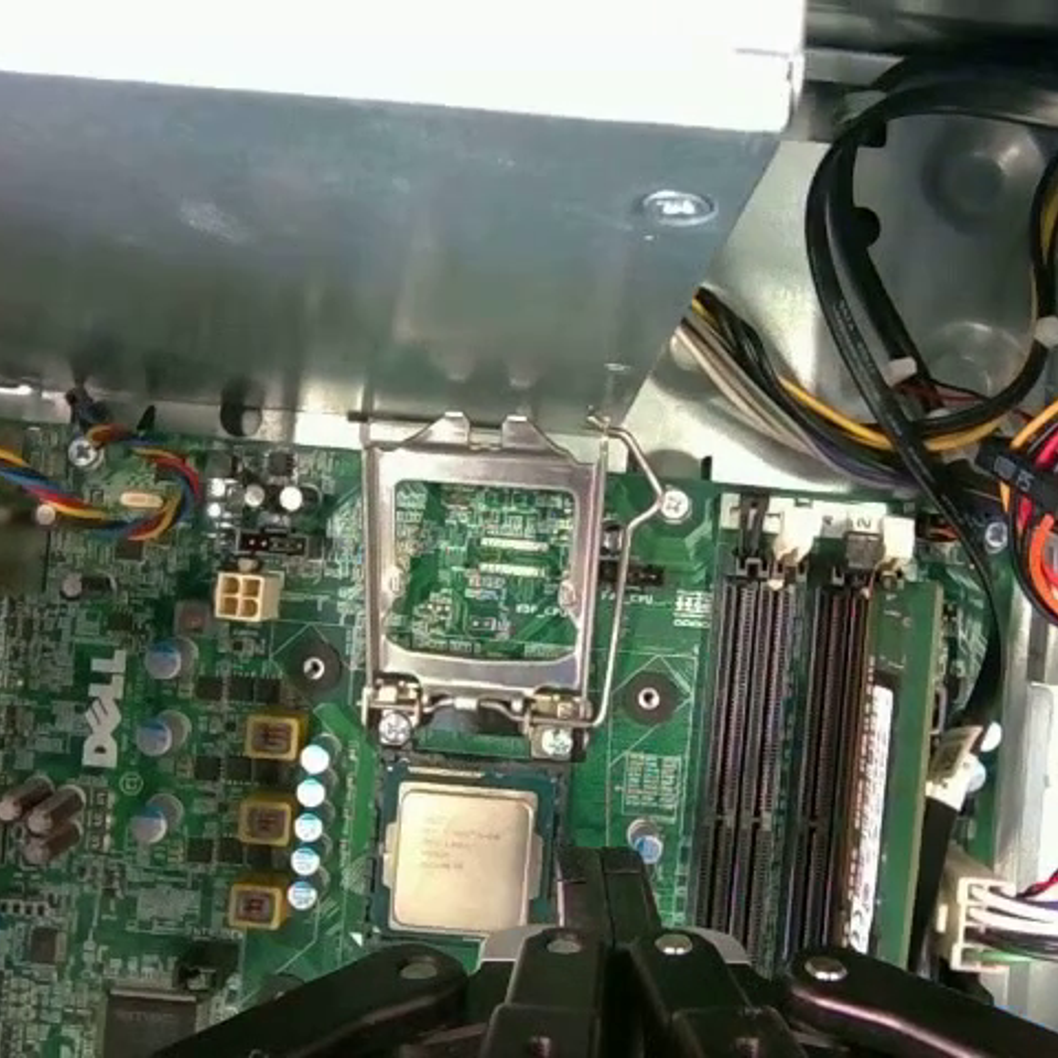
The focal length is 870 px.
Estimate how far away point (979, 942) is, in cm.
17.2
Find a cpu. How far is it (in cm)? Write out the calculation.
Position in the image: (468, 856)
Opposite edges: (384, 853), (540, 865)
Size in the image = √((540 − 384)² + (865 − 853)²) = 156 px
Real size ≈ 3.4 cm
Distance = focal length × real size ÷ size in the image = 870 × 3.4 ÷ 156 = 19.0 cm
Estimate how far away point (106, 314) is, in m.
0.122
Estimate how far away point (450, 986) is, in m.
0.099
